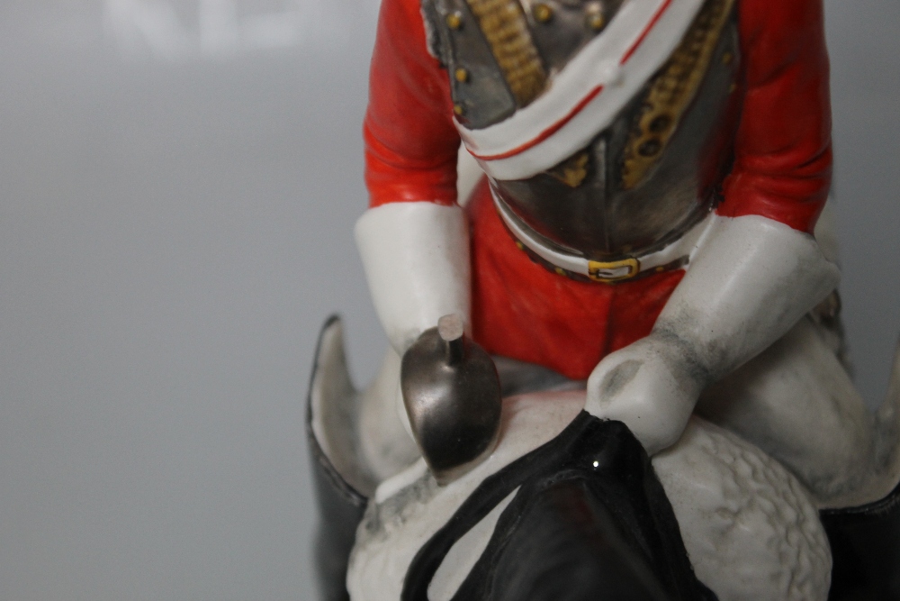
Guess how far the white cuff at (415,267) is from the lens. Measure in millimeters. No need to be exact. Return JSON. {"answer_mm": 190}
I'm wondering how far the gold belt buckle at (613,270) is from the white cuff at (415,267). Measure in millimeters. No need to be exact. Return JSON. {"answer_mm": 23}
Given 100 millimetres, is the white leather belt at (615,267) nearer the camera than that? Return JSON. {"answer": false}
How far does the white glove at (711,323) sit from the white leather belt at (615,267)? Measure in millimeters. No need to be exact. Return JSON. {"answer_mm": 12}
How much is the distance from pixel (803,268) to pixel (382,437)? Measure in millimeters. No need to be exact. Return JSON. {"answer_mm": 58}
